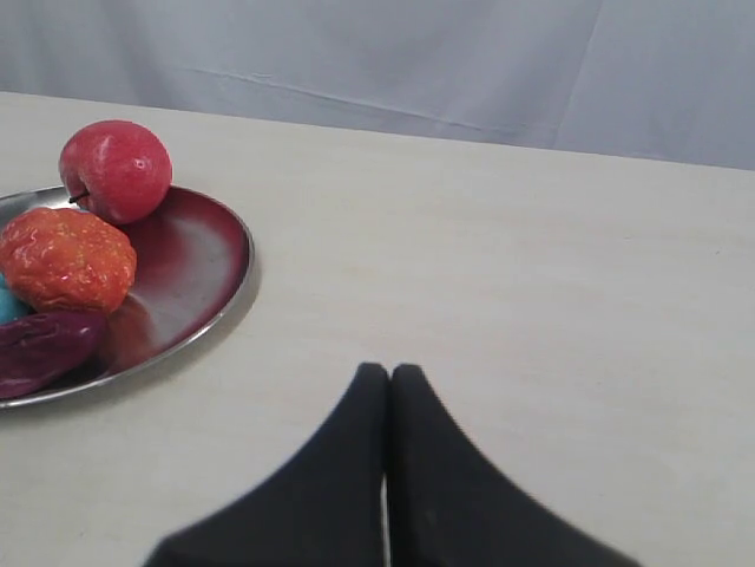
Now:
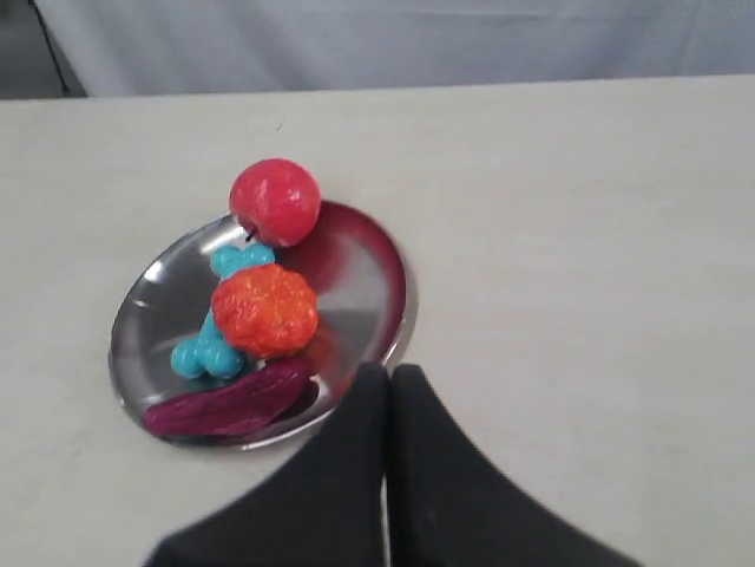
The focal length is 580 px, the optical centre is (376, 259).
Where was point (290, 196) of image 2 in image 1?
[136, 162]
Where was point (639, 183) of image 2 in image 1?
[498, 221]
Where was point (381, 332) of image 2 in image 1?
[207, 307]
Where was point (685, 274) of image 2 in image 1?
[535, 293]
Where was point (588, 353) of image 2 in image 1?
[433, 348]
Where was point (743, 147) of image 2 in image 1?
[591, 207]
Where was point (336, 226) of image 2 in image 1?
[184, 213]
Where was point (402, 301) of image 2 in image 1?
[241, 281]
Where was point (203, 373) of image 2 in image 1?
out of view
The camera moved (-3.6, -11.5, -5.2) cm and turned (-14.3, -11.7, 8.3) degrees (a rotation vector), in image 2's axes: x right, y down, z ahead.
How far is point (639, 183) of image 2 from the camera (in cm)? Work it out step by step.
Match in image 1: (498, 221)
Lens distortion: small
Corrected for the turn = (498, 221) rotated by (14.3, 11.7, -8.3) degrees = (621, 33)
Parallax in y = 33 - 183 = -150 px
Pixels from centre = 33 - 259 = -226 px
Depth = (focal length * move down - pixels from centre * move ahead) / parallax = (580 * (-11.5) - (-226) * (-5.2)) / (-150) = (-6670 - 1175.2) / (-150) = -7845.2 / (-150) = 52.3 cm
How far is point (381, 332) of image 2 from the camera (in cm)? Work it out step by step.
Match in image 1: (207, 307)
Lens distortion: small
Corrected for the turn = (207, 307) rotated by (14.3, 11.7, -8.3) degrees = (327, 177)
Parallax in y = 177 - 332 = -155 px
Pixels from centre = 177 - 259 = -82 px
Depth = (focal length * move down - pixels from centre * move ahead) / parallax = (580 * (-11.5) - (-82) * (-5.2)) / (-155) = (-6670 - 426.4) / (-155) = -7096.4 / (-155) = 45.8 cm
